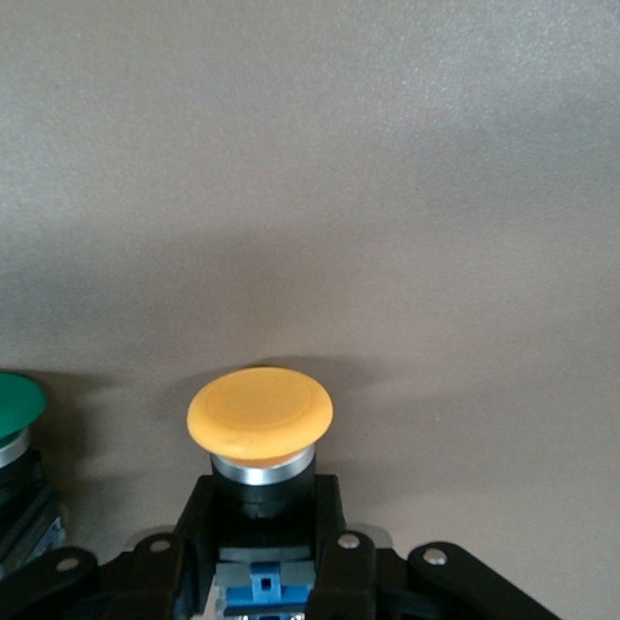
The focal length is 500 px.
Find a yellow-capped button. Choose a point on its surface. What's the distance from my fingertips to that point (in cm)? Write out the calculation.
Where the fingertips would meet: pixel (268, 504), depth: about 16.4 cm
Yellow-capped button: pixel (257, 416), depth: about 12.9 cm
Forward = object depth - fingertip depth = 12.9 - 16.4 = -3.5 cm
Right of the fingertips: about -0.1 cm
Down from the fingertips: about -3.6 cm
Straight-line distance = sqrt(forward^2 + right^2 + down^2) = sqrt((-3.5)^2 + (-0.1)^2 + (-3.6)^2) = 5.0 cm
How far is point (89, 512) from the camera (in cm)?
17.1
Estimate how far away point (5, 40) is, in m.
0.129
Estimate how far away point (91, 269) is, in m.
0.146
